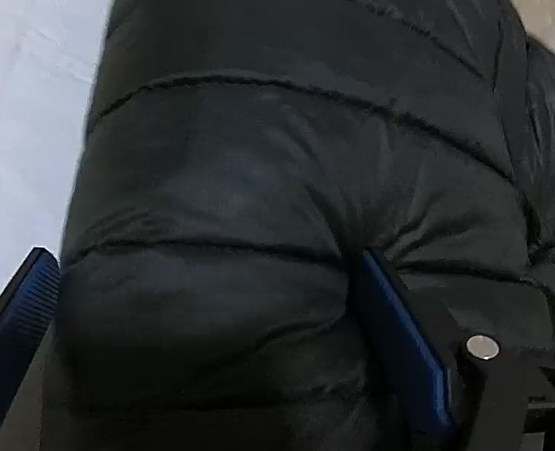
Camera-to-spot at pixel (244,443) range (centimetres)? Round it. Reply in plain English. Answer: Seen from the camera, the spot at pixel (244,443) lies at a depth of 9 cm.
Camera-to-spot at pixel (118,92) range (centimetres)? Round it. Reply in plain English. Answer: Seen from the camera, the spot at pixel (118,92) lies at a depth of 13 cm.
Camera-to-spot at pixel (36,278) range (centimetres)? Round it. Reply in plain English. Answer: Seen from the camera, the spot at pixel (36,278) lies at a depth of 9 cm.
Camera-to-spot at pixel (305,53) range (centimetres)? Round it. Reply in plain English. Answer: Seen from the camera, the spot at pixel (305,53) lies at a depth of 14 cm.
